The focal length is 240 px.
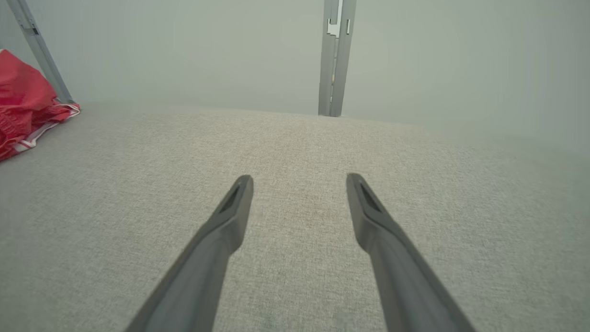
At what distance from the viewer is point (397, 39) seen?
1.960 ft

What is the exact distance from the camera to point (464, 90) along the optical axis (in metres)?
0.637

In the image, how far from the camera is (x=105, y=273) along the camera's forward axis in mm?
186

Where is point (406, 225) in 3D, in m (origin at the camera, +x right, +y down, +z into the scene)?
(0.105, 0.057, 0.225)

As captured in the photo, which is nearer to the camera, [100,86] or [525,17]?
[525,17]

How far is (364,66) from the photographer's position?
2.128ft

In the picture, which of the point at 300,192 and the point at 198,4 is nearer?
the point at 300,192

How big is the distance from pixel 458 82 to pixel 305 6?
0.450 metres

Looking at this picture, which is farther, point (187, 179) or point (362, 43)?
point (362, 43)

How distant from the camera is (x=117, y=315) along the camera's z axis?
0.540 ft

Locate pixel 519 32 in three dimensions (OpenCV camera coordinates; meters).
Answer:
(0.538, -0.320, 0.541)

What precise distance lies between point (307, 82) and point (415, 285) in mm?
691

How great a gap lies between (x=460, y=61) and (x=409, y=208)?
0.568 m

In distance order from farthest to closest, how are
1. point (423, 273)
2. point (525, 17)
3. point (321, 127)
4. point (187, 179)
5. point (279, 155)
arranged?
point (525, 17) → point (321, 127) → point (279, 155) → point (187, 179) → point (423, 273)

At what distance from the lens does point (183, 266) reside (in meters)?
0.065

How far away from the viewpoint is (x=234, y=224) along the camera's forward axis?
0.272 ft

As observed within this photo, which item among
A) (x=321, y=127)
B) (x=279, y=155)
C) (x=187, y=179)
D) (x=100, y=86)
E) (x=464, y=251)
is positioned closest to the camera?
(x=464, y=251)

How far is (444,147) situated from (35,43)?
1271 millimetres

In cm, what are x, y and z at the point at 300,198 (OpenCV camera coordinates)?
(0.6, 3.4, 25.0)

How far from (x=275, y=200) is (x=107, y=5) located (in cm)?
84.5

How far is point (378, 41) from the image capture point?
23.96 inches

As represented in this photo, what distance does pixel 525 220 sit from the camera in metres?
0.235

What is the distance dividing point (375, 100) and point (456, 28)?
25.0 centimetres
